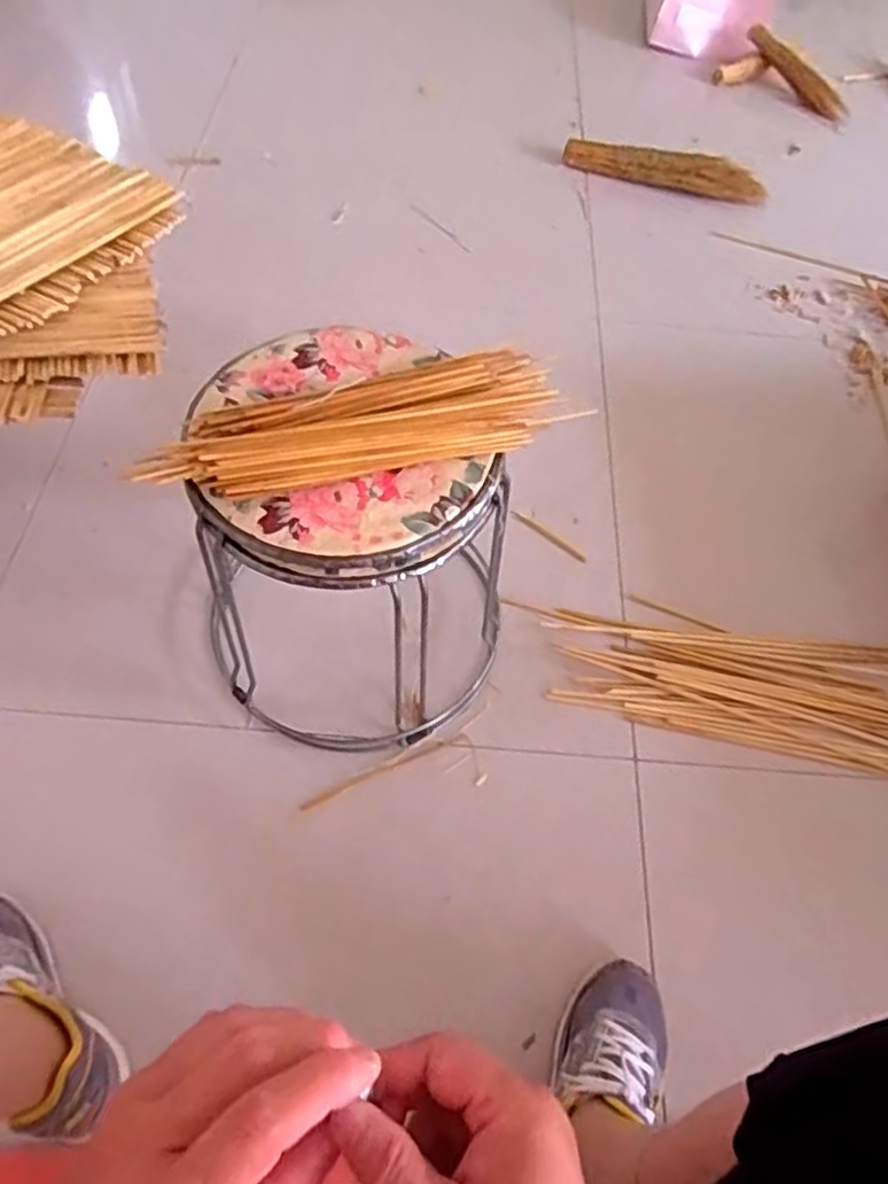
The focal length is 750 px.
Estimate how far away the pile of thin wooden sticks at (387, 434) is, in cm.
65.6
